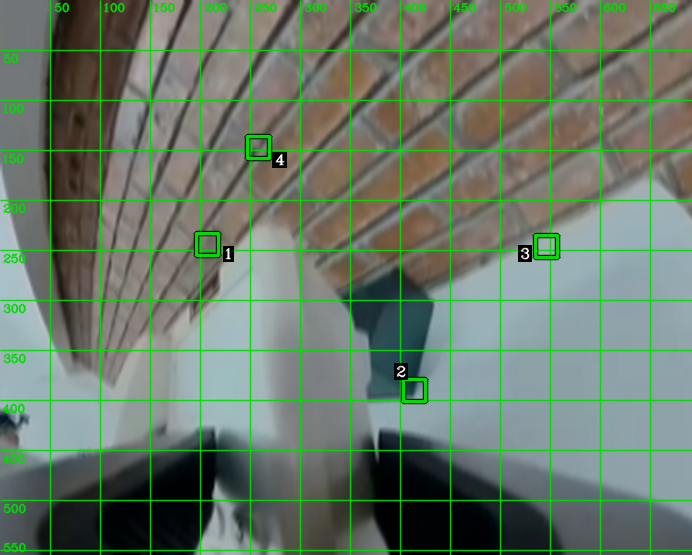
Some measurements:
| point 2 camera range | 34 centimeters. |
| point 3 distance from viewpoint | 34 centimeters. |
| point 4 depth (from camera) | 38 centimeters. |
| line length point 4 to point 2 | 35 centimeters. |
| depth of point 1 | 53 centimeters. |
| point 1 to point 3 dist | 52 centimeters. |
